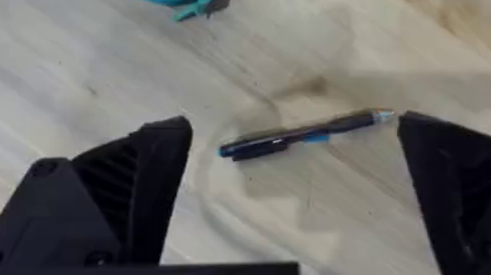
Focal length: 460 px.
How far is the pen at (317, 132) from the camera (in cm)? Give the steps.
True span ≈ 14.5 cm
Edges: (218, 153), (391, 117)
Apparent span = √((391 − 218)² + (153 − 117)²) = 177 px
Distance from the camera = focal length × true span ÷ apparent span = 460 × 14.5 ÷ 177 = 37.7 cm
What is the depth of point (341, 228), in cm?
38.1
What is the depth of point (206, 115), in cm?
38.1
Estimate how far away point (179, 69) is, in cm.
38.0
